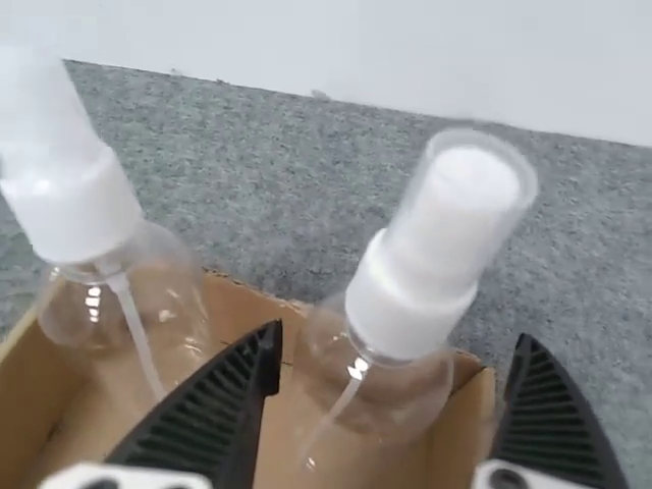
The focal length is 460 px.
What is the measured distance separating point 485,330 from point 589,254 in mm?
88

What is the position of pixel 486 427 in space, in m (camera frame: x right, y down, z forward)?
(0.049, 0.059, 0.151)

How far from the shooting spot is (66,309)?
0.112 metres

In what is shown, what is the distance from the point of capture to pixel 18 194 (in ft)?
0.288

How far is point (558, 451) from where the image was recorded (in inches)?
3.18

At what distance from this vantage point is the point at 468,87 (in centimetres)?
30.9

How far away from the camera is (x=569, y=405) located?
91 mm

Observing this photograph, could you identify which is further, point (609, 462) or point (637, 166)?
point (637, 166)

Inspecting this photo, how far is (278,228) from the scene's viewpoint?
253 mm

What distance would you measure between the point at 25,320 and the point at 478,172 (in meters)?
0.148

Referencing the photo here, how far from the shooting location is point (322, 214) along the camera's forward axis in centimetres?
26.3

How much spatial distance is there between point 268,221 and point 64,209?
166 mm

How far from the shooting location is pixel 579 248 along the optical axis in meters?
0.266

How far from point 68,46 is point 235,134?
13.8 centimetres

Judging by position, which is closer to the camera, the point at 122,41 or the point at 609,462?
the point at 609,462

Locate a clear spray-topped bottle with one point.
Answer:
[408, 382]

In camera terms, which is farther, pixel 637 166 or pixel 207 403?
pixel 637 166

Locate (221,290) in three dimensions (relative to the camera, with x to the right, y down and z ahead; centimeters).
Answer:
(-4.3, 1.7, 17.3)
